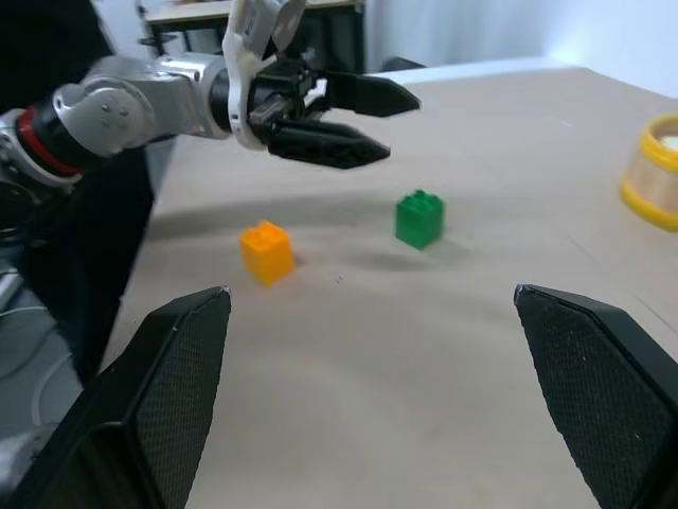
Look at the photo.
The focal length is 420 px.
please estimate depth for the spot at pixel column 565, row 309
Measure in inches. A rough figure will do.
Roughly 3 inches
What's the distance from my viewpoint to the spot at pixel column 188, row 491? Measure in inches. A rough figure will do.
Roughly 3 inches
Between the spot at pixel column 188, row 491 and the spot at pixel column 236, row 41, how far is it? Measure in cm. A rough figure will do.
Roughly 26 centimetres
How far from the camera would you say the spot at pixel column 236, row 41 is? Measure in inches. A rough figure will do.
Roughly 10 inches
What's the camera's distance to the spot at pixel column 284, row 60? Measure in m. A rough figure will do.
Roughly 0.29 metres
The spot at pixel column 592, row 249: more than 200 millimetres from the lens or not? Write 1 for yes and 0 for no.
1
